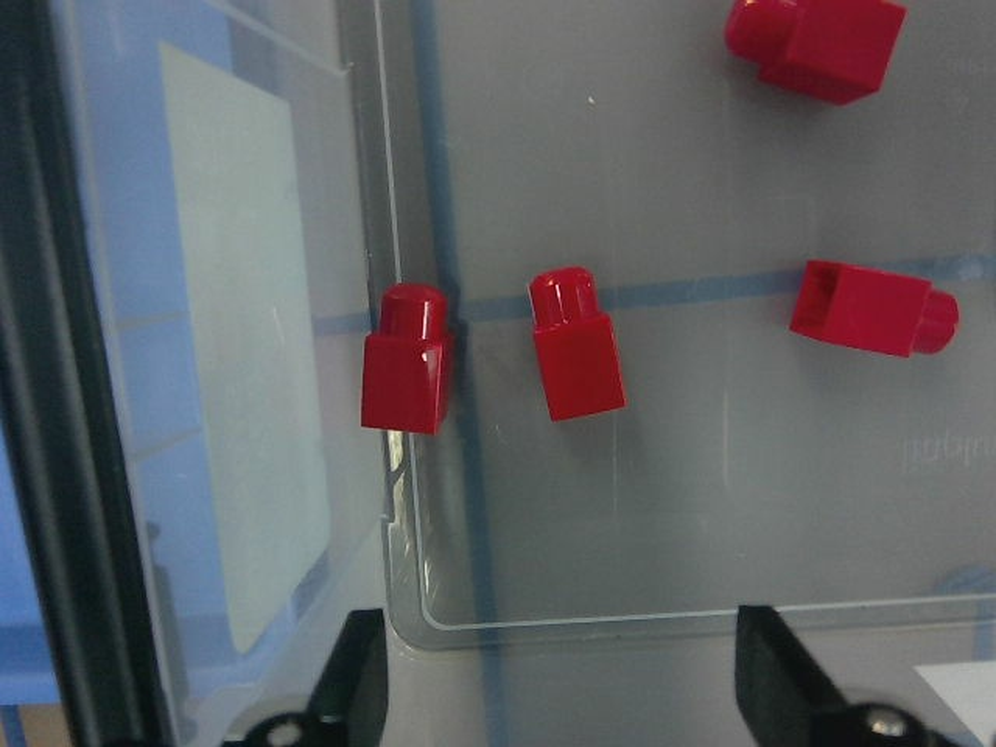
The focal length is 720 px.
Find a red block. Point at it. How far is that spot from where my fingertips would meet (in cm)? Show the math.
Where the fingertips would meet: pixel (558, 635), depth ≈ 16.0 cm
Red block: pixel (571, 335), depth ≈ 27.6 cm
Ahead = object depth − fingertip depth = 27.6 − 16.0 = 11.6 cm
Right of the fingertips ≈ 1.4 cm
Down from the fingertips ≈ -7.3 cm
Total distance = √(ahead² + right² + down²) = √(11.6² + 1.4² + (-7.3)²) = 13.8 cm
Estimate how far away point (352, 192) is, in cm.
30.2
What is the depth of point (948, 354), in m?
0.315
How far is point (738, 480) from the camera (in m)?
0.327
